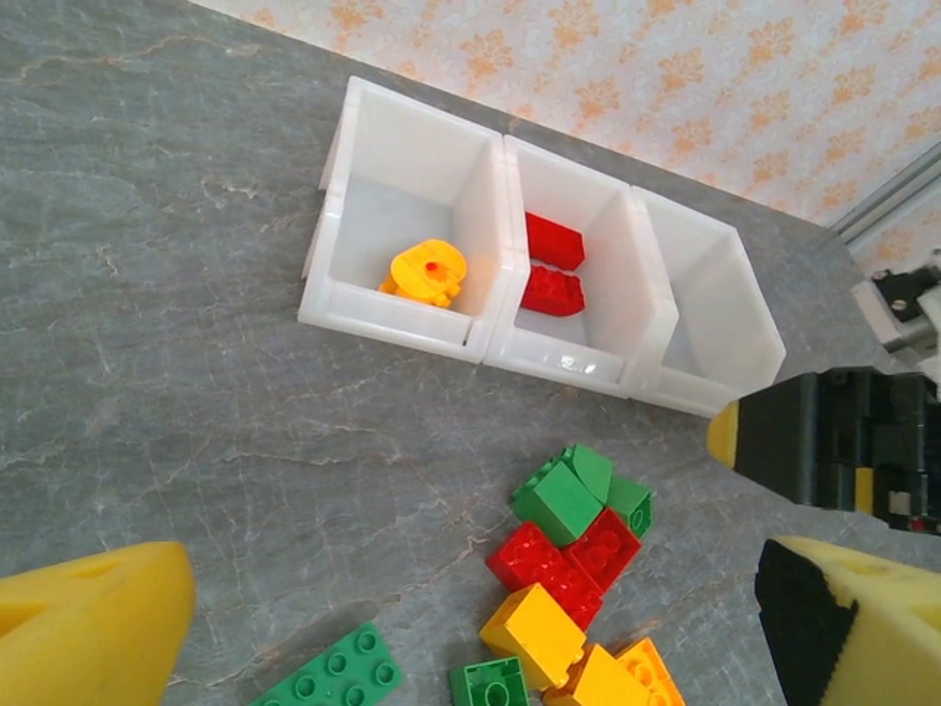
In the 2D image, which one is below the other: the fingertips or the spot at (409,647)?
the spot at (409,647)
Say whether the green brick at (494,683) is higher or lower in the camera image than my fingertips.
lower
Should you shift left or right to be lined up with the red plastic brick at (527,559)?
right
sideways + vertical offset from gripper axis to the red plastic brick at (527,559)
right: 3.3 centimetres; down: 17.7 centimetres
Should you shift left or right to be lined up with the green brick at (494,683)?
right
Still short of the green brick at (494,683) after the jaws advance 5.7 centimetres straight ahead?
yes
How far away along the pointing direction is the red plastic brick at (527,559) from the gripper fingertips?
17.7 centimetres
